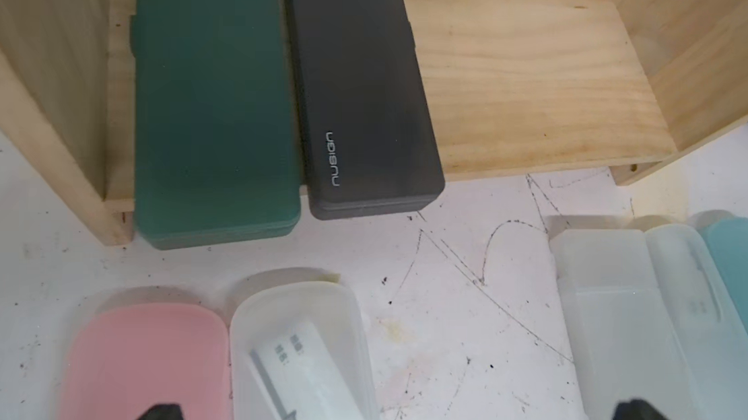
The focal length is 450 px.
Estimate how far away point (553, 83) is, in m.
0.326
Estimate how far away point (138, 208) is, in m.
0.188
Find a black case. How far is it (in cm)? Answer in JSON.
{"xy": [373, 167], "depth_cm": 22.7}
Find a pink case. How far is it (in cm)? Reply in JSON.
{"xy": [148, 355], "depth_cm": 23.3}
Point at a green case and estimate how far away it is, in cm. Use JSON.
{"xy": [215, 163], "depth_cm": 20.4}
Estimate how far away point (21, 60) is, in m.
0.130
